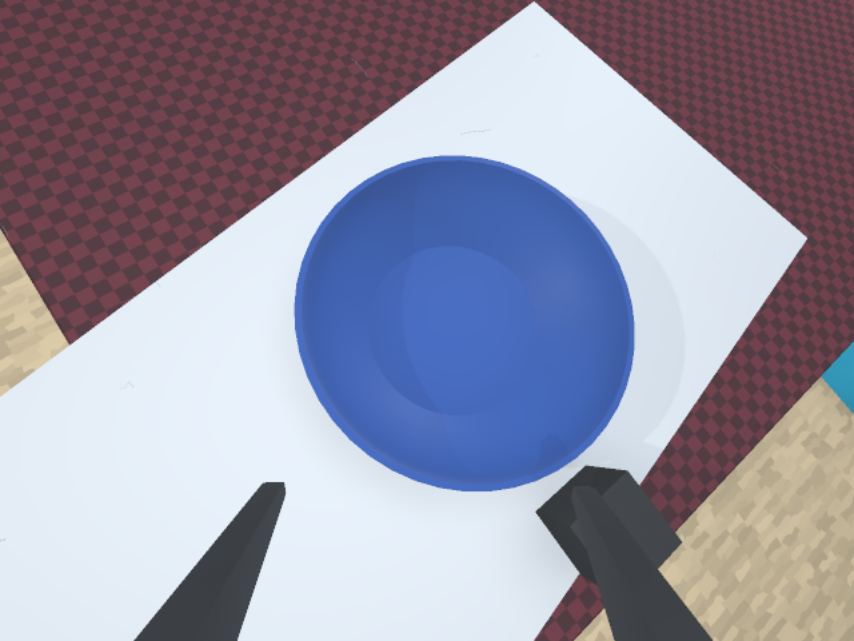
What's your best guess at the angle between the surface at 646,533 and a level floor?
0°.

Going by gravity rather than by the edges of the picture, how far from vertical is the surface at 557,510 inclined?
0°.

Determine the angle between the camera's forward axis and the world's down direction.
18°.

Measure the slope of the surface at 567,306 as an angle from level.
42°.

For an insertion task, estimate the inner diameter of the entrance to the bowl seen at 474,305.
6 in.

